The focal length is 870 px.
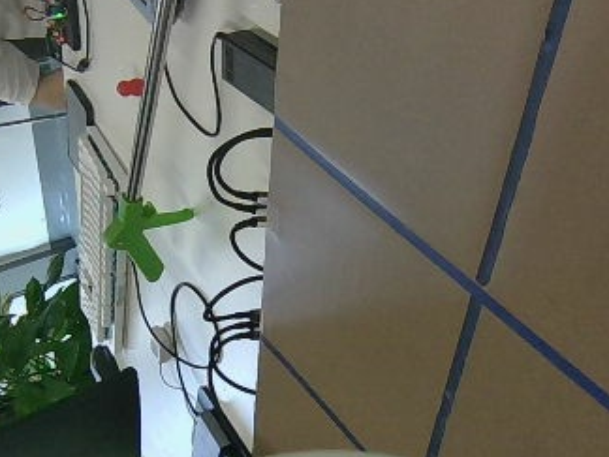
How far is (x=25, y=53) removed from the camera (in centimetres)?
162.4

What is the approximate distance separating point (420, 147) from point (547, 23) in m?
0.132

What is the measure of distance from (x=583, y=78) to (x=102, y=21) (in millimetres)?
810

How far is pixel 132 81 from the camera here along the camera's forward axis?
1.076 metres

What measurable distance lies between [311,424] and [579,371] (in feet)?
1.198

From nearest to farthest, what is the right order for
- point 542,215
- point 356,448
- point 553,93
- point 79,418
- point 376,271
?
1. point 553,93
2. point 542,215
3. point 376,271
4. point 356,448
5. point 79,418

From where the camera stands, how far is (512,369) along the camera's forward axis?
1.838 ft

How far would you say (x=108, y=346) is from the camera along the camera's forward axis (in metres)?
1.563

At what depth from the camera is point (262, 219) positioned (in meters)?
0.861

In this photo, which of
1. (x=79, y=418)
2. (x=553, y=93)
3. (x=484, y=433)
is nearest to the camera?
(x=553, y=93)

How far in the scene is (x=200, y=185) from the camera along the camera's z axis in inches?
41.05

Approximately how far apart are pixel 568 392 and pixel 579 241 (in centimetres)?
9.9

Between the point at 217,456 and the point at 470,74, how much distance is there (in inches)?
32.30

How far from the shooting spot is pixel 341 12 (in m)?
0.597

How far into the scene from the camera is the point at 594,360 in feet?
1.630

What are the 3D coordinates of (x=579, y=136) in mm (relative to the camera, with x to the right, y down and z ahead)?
(140, -46, 463)

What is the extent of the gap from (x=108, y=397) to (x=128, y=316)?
40.6 cm

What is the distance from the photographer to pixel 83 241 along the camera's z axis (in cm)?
142.7

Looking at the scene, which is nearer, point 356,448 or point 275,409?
point 356,448

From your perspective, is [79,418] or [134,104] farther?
[134,104]

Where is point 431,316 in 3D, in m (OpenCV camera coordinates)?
(0.089, 0.062, 0.615)

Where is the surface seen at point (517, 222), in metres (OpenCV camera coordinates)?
(0.123, -0.003, 0.518)
